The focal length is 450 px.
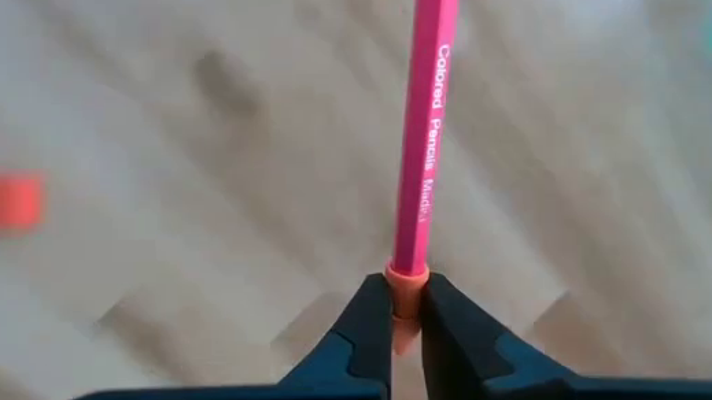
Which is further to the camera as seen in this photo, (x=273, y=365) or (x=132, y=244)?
(x=273, y=365)

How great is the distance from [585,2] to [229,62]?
7.29 inches

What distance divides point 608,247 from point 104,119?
10.61 inches

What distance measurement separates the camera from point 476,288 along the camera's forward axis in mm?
239

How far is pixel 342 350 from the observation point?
0.222 feet

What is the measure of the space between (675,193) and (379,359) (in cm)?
27.7

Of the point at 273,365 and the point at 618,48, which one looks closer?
the point at 273,365

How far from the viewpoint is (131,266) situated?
19.7cm

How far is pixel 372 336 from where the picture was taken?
0.07 m

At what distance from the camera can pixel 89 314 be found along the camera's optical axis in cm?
19.5

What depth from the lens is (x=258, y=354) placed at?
215mm

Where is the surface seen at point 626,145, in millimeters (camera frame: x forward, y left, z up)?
(251, -155, 31)

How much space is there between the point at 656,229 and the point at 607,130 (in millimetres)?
72

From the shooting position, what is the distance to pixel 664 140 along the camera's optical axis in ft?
0.84

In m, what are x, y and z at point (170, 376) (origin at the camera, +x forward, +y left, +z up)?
(0.206, 0.087, -0.083)

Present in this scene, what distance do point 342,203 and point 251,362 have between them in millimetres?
89

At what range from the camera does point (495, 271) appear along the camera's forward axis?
241 mm

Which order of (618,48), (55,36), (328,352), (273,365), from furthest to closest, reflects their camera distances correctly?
(618,48), (273,365), (55,36), (328,352)

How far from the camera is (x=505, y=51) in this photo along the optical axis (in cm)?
22.7

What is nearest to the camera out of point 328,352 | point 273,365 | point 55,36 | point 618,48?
point 328,352

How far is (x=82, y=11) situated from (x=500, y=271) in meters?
0.23

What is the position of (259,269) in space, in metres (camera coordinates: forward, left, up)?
(0.211, 0.045, -0.033)

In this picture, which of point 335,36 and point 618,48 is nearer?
point 335,36
